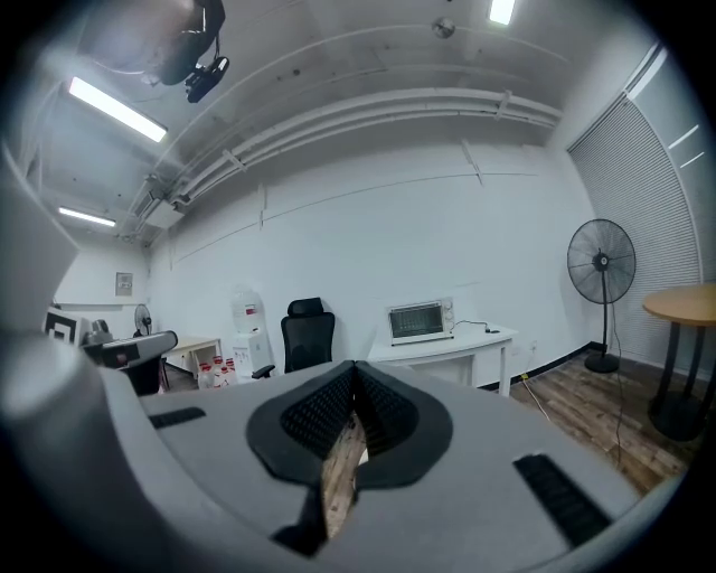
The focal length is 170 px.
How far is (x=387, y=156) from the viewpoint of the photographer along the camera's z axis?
5.240 ft

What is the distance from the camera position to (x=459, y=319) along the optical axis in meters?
1.339

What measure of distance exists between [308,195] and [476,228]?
176.9cm

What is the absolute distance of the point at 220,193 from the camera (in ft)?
7.025

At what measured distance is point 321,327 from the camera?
1469mm

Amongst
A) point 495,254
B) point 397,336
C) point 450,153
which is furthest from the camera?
point 450,153

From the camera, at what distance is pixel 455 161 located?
1436 mm

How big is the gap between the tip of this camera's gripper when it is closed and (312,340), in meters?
1.459

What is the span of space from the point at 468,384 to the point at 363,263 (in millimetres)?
1525

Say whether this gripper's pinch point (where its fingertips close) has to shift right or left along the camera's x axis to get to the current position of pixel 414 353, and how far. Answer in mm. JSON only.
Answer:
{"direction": "right", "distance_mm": 327}

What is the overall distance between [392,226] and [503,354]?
1319 millimetres

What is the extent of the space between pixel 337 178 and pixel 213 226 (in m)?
2.060

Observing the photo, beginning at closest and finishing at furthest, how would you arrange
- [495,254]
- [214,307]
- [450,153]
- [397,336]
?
[397,336] → [495,254] → [450,153] → [214,307]

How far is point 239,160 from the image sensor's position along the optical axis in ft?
4.784

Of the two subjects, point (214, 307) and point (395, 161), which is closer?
point (395, 161)

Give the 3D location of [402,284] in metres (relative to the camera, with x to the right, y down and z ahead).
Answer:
(0.403, 0.042, 1.464)

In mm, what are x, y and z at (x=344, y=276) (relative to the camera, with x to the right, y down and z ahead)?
(-118, -29, 1576)

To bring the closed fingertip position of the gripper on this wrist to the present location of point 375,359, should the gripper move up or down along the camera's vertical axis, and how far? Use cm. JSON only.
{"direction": "down", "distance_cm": 39.1}

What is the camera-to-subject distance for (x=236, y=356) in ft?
4.781

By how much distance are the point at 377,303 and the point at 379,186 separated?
1166 mm

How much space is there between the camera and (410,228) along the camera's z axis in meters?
1.483

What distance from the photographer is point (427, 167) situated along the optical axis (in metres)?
1.495

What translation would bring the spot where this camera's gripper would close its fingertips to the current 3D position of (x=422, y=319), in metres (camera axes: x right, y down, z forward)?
(0.410, 0.189, 0.876)

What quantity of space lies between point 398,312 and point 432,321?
0.707 ft

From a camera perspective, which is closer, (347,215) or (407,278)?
(407,278)

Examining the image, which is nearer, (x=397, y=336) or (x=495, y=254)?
(x=397, y=336)

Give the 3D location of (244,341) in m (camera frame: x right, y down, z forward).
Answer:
(-1.114, 0.616, 1.447)
